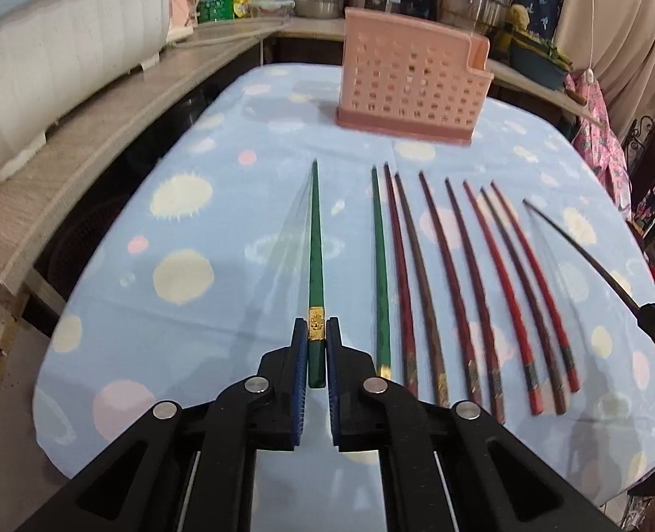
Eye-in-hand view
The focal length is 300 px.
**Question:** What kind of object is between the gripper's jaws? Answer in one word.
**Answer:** Stick

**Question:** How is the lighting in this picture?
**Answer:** The scene is lit brightly enough to see the table and the objects on it clearly.

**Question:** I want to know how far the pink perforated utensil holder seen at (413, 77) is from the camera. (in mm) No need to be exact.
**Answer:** Depth: 276 millimeters.

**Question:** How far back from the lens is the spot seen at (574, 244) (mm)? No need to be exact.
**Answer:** Roughly 256 millimeters from the viewpoint.

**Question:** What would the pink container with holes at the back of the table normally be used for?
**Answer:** Holding small items

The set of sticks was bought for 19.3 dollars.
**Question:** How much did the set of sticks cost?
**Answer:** The set of sticks cost 19.3 dollars.

